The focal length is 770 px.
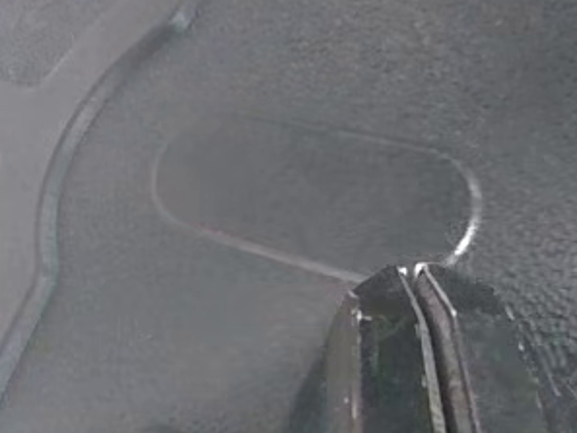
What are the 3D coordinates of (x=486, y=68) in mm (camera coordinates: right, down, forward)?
(32, -24, 121)

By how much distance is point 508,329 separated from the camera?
7.7 cm

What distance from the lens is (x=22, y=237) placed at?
0.163 meters

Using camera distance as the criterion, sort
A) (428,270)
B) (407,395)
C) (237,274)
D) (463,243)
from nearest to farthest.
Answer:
(407,395)
(428,270)
(463,243)
(237,274)

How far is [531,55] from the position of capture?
11.8 centimetres

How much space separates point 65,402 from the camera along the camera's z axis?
0.141m

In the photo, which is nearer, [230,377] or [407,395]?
[407,395]

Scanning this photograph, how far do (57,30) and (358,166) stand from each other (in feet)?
0.322

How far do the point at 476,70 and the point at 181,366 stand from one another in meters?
0.070

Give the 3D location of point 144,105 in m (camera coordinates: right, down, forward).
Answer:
(-0.029, -0.023, 0.161)

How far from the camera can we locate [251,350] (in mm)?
125

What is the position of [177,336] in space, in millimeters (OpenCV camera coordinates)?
(-19, 21, 134)

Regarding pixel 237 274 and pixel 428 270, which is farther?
pixel 237 274

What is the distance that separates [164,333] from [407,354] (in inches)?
2.85

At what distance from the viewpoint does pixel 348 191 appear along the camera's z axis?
12.5cm

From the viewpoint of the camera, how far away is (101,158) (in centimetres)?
16.1

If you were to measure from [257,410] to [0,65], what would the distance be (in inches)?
4.67

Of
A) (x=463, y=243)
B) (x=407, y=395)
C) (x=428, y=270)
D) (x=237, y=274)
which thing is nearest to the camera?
(x=407, y=395)

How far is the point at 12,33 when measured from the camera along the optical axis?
0.197 meters

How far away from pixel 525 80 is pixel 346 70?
0.033 meters

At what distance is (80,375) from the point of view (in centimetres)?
14.1
